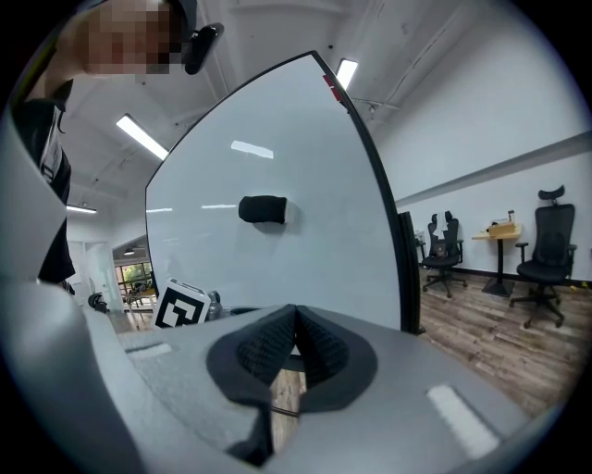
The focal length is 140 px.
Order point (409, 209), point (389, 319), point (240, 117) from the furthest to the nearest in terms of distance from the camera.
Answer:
1. point (409, 209)
2. point (240, 117)
3. point (389, 319)

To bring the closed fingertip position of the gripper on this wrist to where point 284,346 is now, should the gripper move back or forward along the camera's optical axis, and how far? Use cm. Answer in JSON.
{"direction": "back", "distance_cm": 2.0}

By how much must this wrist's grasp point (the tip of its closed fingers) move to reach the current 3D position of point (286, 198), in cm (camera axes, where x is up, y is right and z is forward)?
(12.8, -1.5, 17.1)

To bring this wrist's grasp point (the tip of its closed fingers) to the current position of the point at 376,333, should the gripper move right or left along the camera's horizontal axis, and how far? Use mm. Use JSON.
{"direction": "right", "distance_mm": 50}

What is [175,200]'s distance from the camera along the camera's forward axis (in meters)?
0.481

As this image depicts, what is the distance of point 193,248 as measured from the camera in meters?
0.434

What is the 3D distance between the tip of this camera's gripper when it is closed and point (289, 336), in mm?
28

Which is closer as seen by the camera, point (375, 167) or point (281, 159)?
point (375, 167)

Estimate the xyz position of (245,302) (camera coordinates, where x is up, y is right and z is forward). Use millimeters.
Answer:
(-187, -144, 358)

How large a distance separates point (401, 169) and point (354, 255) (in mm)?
3242

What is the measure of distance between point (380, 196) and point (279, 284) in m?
0.289

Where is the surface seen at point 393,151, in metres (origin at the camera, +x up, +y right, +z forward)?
(1.798, 2.057, 2.364)

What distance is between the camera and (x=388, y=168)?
8.622 ft

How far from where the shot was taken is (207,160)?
396 millimetres

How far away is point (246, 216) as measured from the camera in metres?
0.303

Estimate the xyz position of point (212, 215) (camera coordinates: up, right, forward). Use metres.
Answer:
(0.063, -0.261, 0.390)

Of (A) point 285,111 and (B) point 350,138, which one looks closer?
(B) point 350,138

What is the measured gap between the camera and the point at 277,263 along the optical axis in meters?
0.318

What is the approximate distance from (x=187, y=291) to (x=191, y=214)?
41.4 cm

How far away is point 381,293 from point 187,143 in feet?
2.822

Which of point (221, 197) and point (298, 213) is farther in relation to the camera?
point (221, 197)

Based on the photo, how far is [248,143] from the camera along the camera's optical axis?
337 mm

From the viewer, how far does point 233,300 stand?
0.374 m

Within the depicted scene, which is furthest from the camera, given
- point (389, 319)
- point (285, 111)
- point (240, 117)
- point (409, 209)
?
point (409, 209)

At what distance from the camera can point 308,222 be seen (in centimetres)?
29.2

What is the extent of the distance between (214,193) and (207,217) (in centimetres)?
7.9

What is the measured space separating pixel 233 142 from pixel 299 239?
1.166 feet
